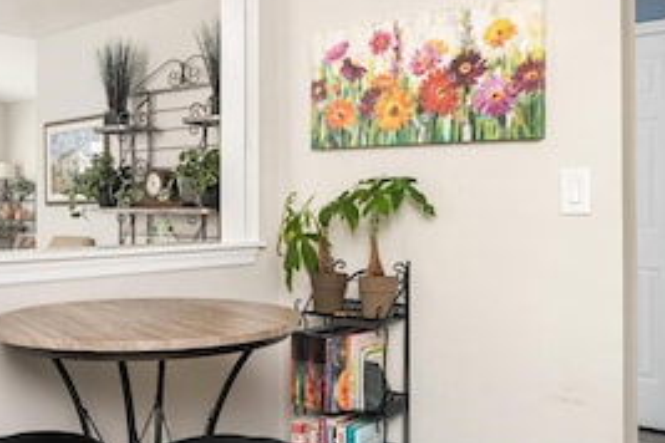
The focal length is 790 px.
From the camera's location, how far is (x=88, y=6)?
534cm

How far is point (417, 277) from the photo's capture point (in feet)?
8.79

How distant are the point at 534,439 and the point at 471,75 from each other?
1.12m

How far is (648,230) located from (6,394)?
325 centimetres

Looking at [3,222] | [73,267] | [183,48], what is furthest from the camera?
[3,222]

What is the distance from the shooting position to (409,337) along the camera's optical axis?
2691 mm

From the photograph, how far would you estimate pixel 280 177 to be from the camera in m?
2.98

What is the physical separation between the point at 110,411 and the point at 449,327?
1103mm

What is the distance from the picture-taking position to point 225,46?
2.88 meters

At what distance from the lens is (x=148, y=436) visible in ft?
8.00

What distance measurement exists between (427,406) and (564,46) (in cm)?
121

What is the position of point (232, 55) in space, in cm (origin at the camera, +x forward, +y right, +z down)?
(285, -37, -61)

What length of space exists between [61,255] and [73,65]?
167 inches

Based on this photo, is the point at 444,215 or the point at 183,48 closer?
the point at 444,215

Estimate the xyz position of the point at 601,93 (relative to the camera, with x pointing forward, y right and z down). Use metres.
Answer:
(2.30, 0.74, -0.36)

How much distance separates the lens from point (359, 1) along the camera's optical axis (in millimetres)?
2764

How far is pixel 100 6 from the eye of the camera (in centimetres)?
533

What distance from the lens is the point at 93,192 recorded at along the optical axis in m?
5.26

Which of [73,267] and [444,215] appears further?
[444,215]

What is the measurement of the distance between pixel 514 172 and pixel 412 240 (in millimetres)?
419

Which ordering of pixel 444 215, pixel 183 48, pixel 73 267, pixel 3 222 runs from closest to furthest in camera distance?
pixel 73 267, pixel 444 215, pixel 183 48, pixel 3 222

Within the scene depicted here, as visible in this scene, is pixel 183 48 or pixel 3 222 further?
pixel 3 222

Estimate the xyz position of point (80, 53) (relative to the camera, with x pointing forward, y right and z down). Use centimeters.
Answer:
(591, -195, -131)
